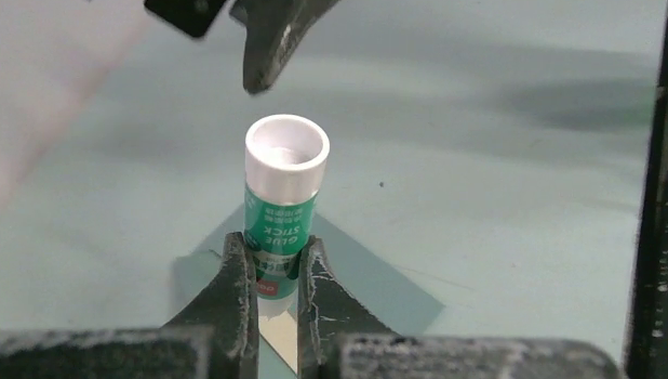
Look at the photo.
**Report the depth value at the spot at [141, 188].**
53.4 cm.

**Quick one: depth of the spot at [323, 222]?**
43.3 cm.

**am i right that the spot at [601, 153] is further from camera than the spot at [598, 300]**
Yep.

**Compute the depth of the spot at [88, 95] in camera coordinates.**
69.7 cm.

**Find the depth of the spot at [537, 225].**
37.5 cm.

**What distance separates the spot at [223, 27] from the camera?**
69.2 cm.

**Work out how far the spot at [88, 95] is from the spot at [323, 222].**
49.4 cm.

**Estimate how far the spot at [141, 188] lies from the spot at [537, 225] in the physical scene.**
41.9 cm.

